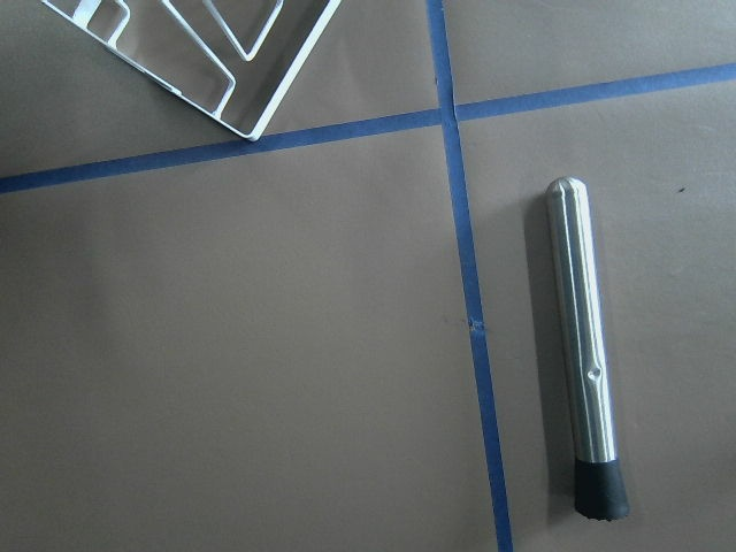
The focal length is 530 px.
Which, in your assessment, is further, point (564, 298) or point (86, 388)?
point (86, 388)

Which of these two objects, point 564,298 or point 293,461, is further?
point 293,461

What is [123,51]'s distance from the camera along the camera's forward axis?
334 mm

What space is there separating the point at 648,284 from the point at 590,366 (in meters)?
0.066

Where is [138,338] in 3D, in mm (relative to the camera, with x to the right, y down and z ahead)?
(-150, 39, 349)

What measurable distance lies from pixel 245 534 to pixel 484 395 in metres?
0.184

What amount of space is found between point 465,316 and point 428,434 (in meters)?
0.080

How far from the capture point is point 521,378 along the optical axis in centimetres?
34.3

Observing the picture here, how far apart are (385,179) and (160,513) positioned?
0.267 meters

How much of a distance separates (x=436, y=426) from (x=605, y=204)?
17.6 cm

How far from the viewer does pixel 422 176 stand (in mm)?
335

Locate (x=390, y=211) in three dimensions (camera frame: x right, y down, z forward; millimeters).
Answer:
(14, -43, 338)

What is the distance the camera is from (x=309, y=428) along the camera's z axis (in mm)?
350

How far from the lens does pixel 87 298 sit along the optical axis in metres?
0.348

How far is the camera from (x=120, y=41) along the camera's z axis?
0.333 m

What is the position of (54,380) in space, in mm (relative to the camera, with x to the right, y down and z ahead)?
(-208, 67, 353)

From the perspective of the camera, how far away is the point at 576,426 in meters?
0.329

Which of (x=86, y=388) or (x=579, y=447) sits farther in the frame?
(x=86, y=388)

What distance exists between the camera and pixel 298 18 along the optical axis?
328 mm

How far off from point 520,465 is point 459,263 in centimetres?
13.7

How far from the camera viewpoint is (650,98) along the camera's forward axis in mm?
327
